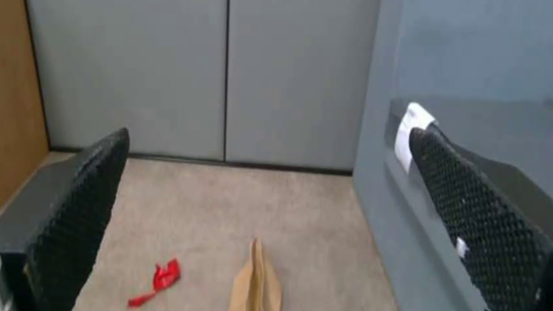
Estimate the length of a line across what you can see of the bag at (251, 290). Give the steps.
True span ≈ 9.7 cm
Opposite edges: (232, 287), (282, 295)
Apparent span = √((282 − 232)² + (295 − 287)²) = 51 px
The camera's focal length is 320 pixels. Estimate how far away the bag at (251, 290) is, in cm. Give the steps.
Distance = focal length × true span / apparent span = 320 × 9.7 / 51 = 60.9 cm
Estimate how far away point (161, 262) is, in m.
0.669
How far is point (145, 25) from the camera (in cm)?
84.7
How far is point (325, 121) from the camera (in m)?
0.922
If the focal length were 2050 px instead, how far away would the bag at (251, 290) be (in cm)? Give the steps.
Distance = focal length × true span / apparent span = 2050 × 9.7 / 51 = 389.9 cm
